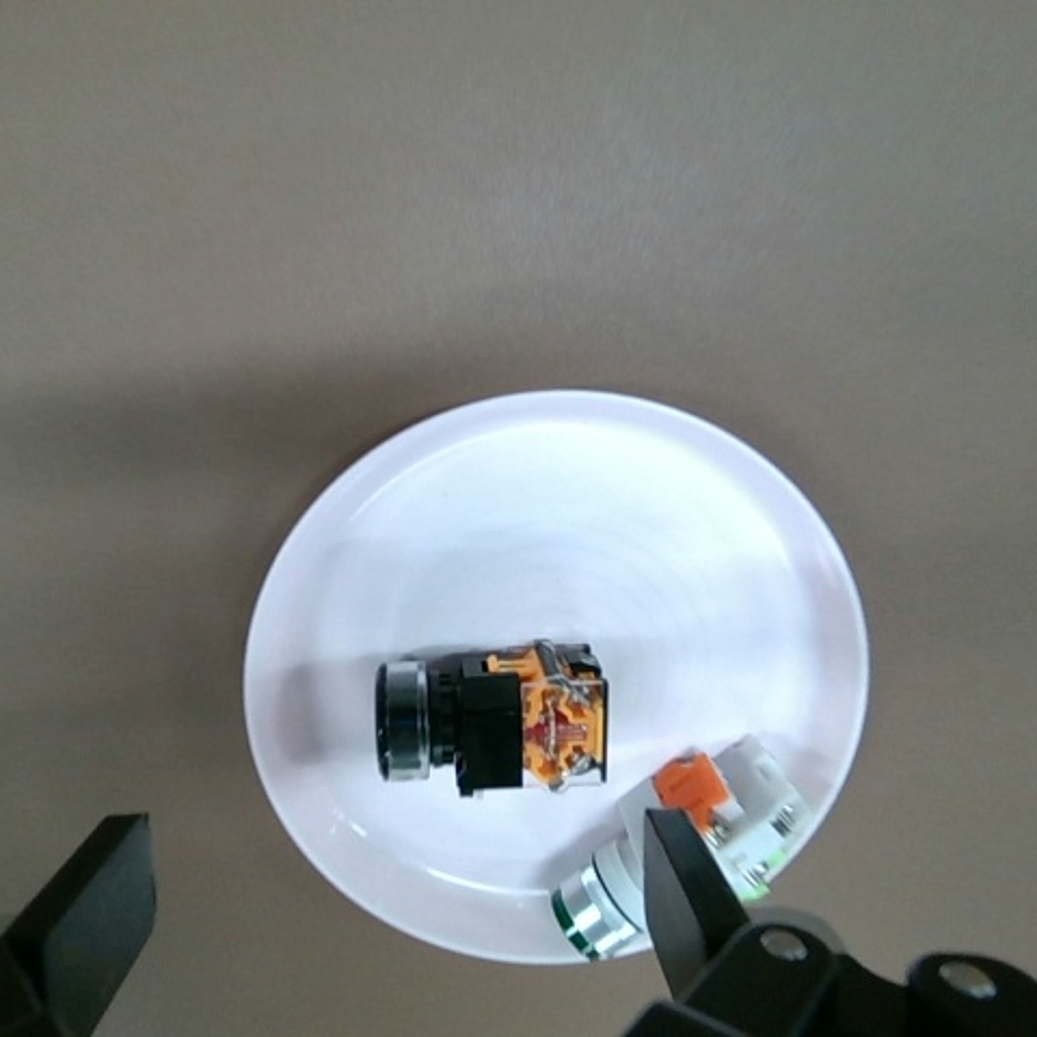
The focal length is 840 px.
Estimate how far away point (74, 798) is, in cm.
27.8
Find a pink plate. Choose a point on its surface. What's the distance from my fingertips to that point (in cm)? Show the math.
Where the fingertips would meet: pixel (396, 826), depth ~ 16.4 cm
Pink plate: pixel (558, 543), depth ~ 25.5 cm
Ahead = object depth - fingertip depth = 25.5 - 16.4 = 9.1 cm
Right of the fingertips ~ 4.3 cm
Down from the fingertips ~ -5.3 cm
Straight-line distance = sqrt(ahead**2 + right**2 + down**2) = sqrt(9.1**2 + 4.3**2 + (-5.3)**2) = 11.4 cm
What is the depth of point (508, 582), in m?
0.258
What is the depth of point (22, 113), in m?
0.227
